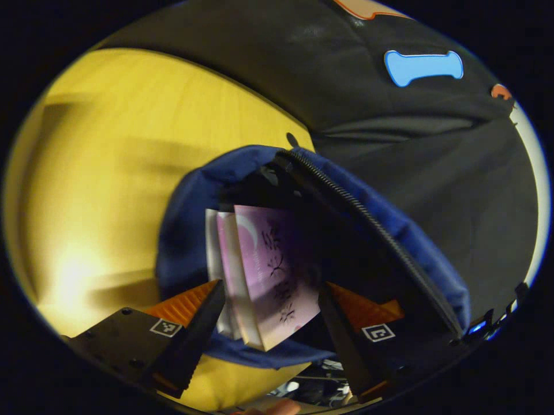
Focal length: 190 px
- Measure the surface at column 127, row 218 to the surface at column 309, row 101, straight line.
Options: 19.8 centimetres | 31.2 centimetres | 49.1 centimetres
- 49.1 centimetres
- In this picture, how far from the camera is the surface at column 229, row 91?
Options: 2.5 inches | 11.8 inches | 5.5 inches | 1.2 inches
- 11.8 inches
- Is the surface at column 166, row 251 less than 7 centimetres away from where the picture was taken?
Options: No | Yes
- No
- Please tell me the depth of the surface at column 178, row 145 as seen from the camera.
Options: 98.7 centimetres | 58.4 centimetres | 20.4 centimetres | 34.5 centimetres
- 20.4 centimetres
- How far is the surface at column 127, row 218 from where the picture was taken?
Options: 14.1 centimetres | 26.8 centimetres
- 14.1 centimetres
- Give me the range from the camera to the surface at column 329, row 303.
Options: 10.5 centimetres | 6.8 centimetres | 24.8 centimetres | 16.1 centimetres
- 10.5 centimetres
